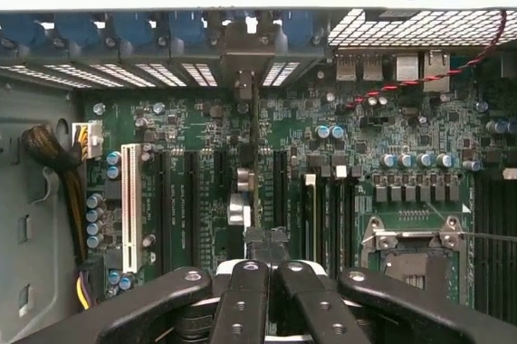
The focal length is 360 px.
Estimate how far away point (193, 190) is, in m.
0.245
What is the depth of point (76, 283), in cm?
24.3
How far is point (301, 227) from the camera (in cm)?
24.9
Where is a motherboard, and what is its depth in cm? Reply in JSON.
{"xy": [366, 178], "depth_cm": 25.1}
